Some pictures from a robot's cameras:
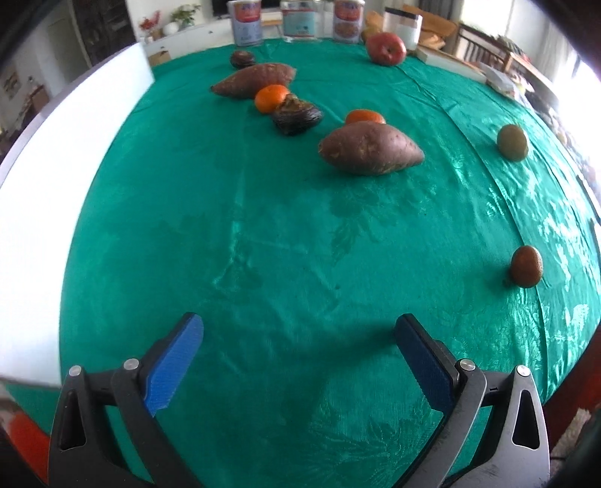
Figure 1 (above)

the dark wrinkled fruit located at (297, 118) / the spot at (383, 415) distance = 211 mm
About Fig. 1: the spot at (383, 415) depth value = 92 mm
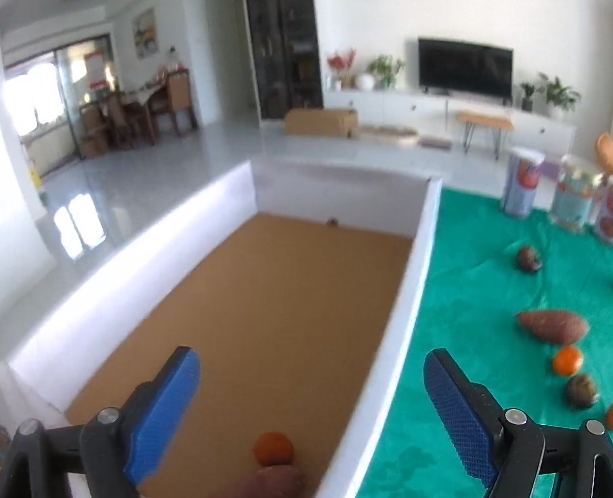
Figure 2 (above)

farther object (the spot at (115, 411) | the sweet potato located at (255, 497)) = The sweet potato located at (255, 497)
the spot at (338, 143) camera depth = 2642 mm
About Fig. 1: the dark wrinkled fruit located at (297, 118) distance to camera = 166 mm
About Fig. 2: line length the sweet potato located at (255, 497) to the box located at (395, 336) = 150 mm
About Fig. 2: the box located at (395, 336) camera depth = 184 mm
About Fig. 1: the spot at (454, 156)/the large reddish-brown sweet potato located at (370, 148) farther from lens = The spot at (454, 156)
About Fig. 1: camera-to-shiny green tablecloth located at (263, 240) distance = 138 mm
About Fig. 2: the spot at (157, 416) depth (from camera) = 71 mm
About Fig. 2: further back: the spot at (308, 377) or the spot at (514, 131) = The spot at (514, 131)
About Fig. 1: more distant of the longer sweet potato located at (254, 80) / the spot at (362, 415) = The longer sweet potato located at (254, 80)
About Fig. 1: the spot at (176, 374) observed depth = 76 mm
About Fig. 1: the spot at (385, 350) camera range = 108 mm
